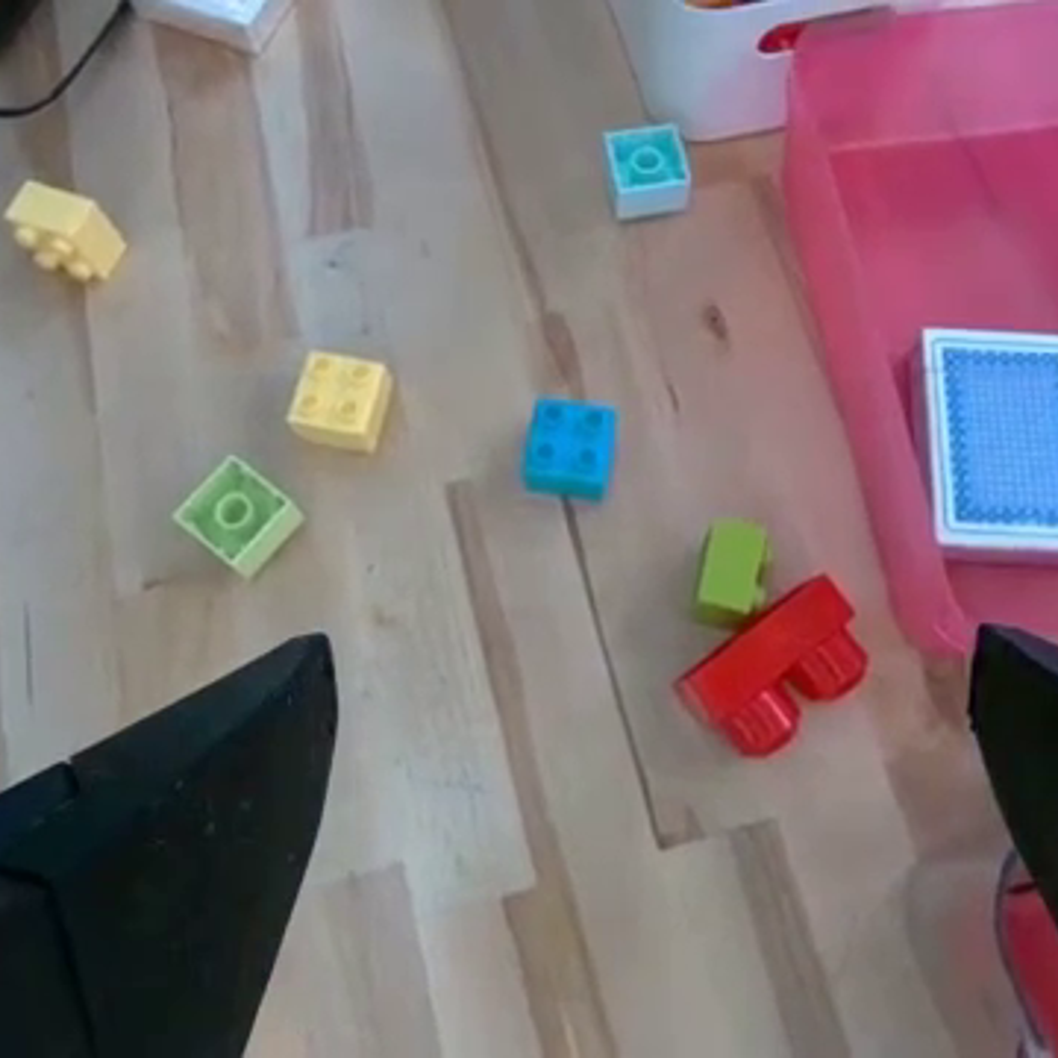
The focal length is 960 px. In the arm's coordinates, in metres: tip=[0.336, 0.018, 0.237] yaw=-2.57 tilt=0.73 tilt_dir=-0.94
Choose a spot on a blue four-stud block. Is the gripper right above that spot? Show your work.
Blue four-stud block: at (574, 424)
Where the gripper would land: (650, 821)
Offset right in the image ≈ -0.027 m
Offset up in the image ≈ 0.143 m
Image right, in the arm's axes = (cos(yaw), sin(yaw)) = (cos(-2.57), sin(-2.57)) = (-0.841, -0.541)
Image up, in the arm's axes = (-sin(yaw), cos(yaw)) = (0.541, -0.841)
Move = offset right * image right + offset up * image up = -0.027 * (-0.841, -0.541) + 0.143 * (0.541, -0.841) = (0.100, -0.106) m
New position = tip + move = (0.336, 0.018) + (0.100, -0.106) = (0.436, -0.088) m
Distance to move = sqrt(0.100^2 + (-0.106)^2) = 0.146 m
Lined up (within 0.02 m)? 0.146 >= 0.02, so no
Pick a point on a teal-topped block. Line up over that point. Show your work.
Teal-topped block: at (645, 160)
Where the gripper would land: (650, 821)
Offset right in the image ≈ 0.002 m
Offset up in the image ≈ 0.270 m
Image right, in the arm's axes = (cos(yaw), sin(yaw)) = (cos(-2.57), sin(-2.57)) = (-0.841, -0.541)
Image up, in the arm's axes = (-sin(yaw), cos(yaw)) = (0.541, -0.841)
Move = offset right * image right + offset up * image up = 0.002 * (-0.841, -0.541) + 0.270 * (0.541, -0.841) = (0.144, -0.228) m
New position = tip + move = (0.336, 0.018) + (0.144, -0.228) = (0.480, -0.210) m
Distance to move = sqrt(0.144^2 + (-0.228)^2) = 0.270 m
Lined up to begin with (within 0.02 m)? 0.270 >= 0.02, so no
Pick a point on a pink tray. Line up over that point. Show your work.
Pink tray: at (1056, 180)
Where the gripper would land: (650, 821)
Offset right in the image ≈ 0.189 m
Offset up in the image ≈ 0.279 m
Image right, in the arm's axes = (cos(yaw), sin(yaw)) = (cos(-2.57), sin(-2.57)) = (-0.841, -0.541)
Image up, in the arm's axes = (-sin(yaw), cos(yaw)) = (0.541, -0.841)
Move = offset right * image right + offset up * image up = 0.189 * (-0.841, -0.541) + 0.279 * (0.541, -0.841) = (-0.008, -0.337) m
New position = tip + move = (0.336, 0.018) + (-0.008, -0.337) = (0.328, -0.319) m
Distance to move = sqrt((-0.008)^2 + (-0.337)^2) = 0.337 m
Lined up to begin with (within 0.02 m)? 0.337 >= 0.02, so no
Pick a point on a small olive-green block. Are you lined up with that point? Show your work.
Small olive-green block: at (739, 556)
Where the gripper would land: (650, 821)
Offset right in the image ≈ 0.032 m
Offset up in the image ≈ 0.089 m
Image right, in the arm's axes = (cos(yaw), sin(yaw)) = (cos(-2.57), sin(-2.57)) = (-0.841, -0.541)
Image up, in the arm's axes = (-sin(yaw), cos(yaw)) = (0.541, -0.841)
Move = offset right * image right + offset up * image up = 0.032 * (-0.841, -0.541) + 0.089 * (0.541, -0.841) = (0.021, -0.092) m
New position = tip + move = (0.336, 0.018) + (0.021, -0.092) = (0.357, -0.074) m
Distance to move = sqrt(0.021^2 + (-0.092)^2) = 0.094 m
Lined up (within 0.02 m)? 0.094 >= 0.02, so no
